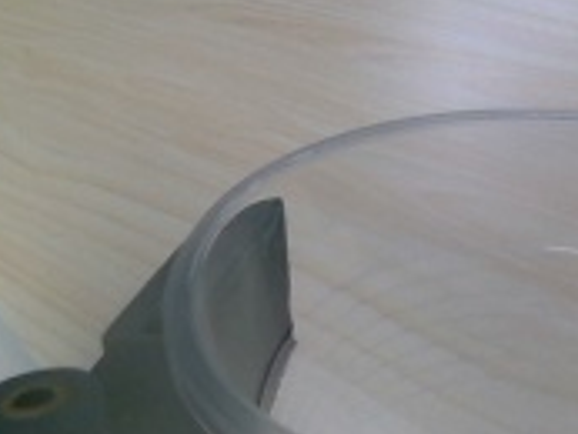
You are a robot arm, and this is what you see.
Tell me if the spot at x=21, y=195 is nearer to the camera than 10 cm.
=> No
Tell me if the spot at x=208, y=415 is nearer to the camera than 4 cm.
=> No
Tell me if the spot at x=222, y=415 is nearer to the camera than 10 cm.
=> Yes
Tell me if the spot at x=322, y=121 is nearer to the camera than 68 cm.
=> Yes
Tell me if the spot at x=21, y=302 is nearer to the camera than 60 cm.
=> Yes
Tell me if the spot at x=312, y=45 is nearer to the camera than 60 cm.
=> Yes
